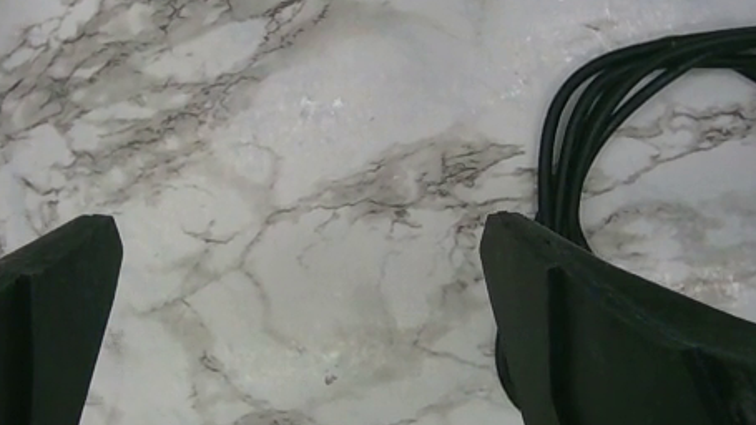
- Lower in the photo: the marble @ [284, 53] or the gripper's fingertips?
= The gripper's fingertips
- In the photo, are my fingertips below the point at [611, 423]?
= No
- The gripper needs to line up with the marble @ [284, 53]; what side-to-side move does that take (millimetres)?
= 14 to the left
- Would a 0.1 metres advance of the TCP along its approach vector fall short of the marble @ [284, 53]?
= Yes
